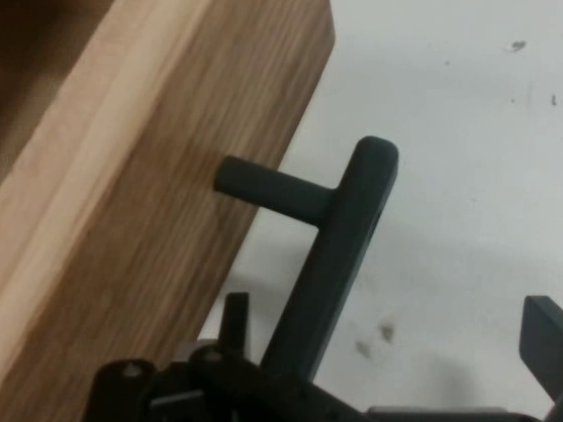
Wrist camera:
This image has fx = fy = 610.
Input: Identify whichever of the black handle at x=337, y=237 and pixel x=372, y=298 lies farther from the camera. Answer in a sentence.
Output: In terms of distance to the camera, between the black handle at x=337, y=237 and pixel x=372, y=298 the larger belongs to pixel x=372, y=298.
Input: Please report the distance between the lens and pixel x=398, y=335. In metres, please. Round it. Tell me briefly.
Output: Pixel x=398, y=335 appears at a camera distance of 0.24 metres.
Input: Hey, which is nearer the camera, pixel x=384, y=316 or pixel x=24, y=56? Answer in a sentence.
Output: Of pixel x=384, y=316 and pixel x=24, y=56, the shallower in depth is pixel x=384, y=316.
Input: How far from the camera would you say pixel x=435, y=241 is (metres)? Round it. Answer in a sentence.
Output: In this image, the depth of pixel x=435, y=241 is roughly 0.26 metres.
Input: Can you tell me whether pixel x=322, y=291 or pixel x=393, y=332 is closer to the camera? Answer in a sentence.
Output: Of pixel x=322, y=291 and pixel x=393, y=332, nearest the camera position is pixel x=322, y=291.
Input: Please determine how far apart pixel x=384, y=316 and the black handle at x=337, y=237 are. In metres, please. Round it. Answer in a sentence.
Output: In the real scene, pixel x=384, y=316 and the black handle at x=337, y=237 are separated by 0.09 metres, point to point.
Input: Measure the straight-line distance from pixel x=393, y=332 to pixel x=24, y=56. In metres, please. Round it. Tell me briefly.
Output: The distance from pixel x=393, y=332 to pixel x=24, y=56 is 0.21 metres.
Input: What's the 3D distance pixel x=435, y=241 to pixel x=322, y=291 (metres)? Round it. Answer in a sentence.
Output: Pixel x=322, y=291 lies at a distance from pixel x=435, y=241 of about 0.10 metres.
